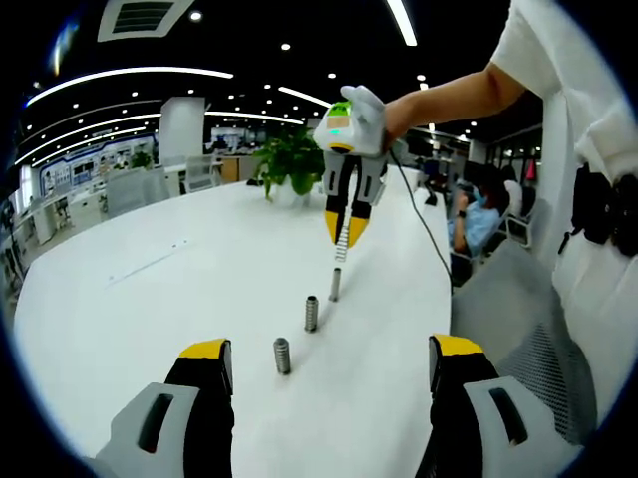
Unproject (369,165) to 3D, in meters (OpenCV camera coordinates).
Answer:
(0.055, -0.098, 0.255)

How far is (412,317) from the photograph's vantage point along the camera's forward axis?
31.1cm

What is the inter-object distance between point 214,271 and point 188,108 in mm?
6026

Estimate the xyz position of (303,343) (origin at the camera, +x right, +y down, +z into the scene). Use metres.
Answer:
(-0.031, 0.133, 0.257)

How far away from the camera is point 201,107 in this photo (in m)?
4.128

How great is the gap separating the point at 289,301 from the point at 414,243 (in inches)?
16.38

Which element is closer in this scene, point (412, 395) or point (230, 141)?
point (412, 395)

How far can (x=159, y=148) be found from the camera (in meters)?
3.583

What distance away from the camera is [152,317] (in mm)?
237

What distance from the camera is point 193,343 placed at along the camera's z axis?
0.226 m

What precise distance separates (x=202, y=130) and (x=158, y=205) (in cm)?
538.6

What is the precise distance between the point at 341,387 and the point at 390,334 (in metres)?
0.115

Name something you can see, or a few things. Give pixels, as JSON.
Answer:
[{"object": "square vent", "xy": [141, 16]}]

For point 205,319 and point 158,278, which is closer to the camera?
point 205,319

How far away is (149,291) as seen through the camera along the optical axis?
0.285 metres

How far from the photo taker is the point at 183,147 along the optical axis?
4161mm

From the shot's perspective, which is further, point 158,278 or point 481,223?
point 481,223

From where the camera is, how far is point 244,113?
5.160 meters
